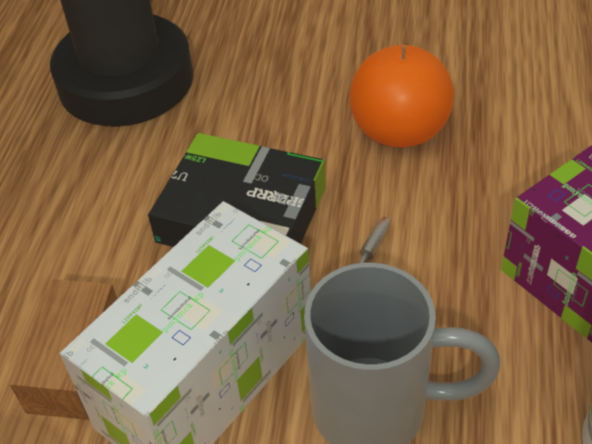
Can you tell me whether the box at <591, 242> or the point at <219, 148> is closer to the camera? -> box at <591, 242>
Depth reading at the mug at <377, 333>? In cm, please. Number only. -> 51.2
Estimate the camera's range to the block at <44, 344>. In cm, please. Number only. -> 51.6
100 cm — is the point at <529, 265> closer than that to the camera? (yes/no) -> Yes
